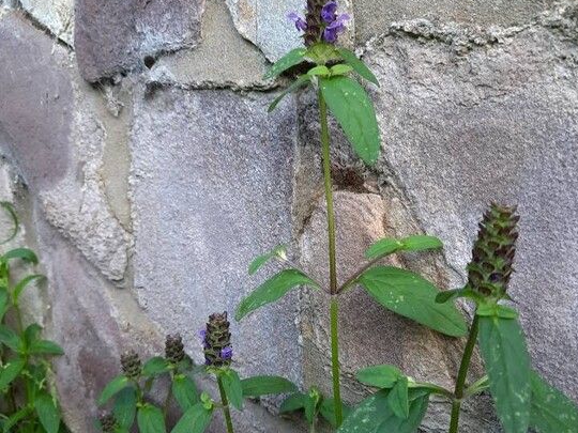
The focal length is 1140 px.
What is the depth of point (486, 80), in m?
0.456
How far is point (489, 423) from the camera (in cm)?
48.4
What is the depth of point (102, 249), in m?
0.632
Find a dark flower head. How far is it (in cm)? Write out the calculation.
Position in the image: (493, 252)
Edge pixels: (485, 297), (502, 206)
Apparent size = √((502 − 485)² + (297 − 206)²) = 93 px
True size ≈ 3.3 cm
Depth = focal length × true size / apparent size = 1140 × 3.3 / 93 = 40.5 cm
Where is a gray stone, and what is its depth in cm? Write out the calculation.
Position in the image: (212, 216)
Edge pixels: (195, 92), (244, 372)
Apparent size = √((244 − 195)² + (372 − 92)²) = 284 px
True size ≈ 14.1 cm
Depth = focal length × true size / apparent size = 1140 × 14.1 / 284 = 56.6 cm
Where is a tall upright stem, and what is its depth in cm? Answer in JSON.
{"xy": [333, 303], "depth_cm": 49.8}
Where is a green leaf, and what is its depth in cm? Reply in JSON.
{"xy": [507, 372], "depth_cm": 40.0}
